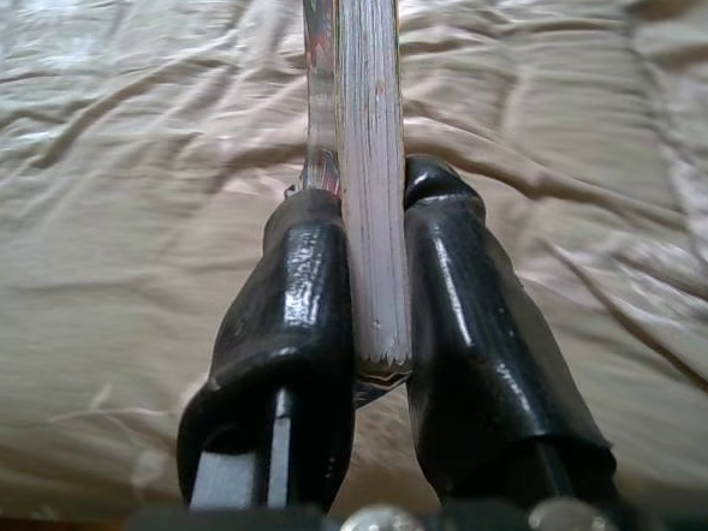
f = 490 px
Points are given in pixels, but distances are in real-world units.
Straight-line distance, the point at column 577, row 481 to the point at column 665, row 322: 303 millimeters.
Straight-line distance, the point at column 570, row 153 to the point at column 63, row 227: 445 millimeters.
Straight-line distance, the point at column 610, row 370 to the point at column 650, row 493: 73 millimeters.
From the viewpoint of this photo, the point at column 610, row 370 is 315 millimeters away.
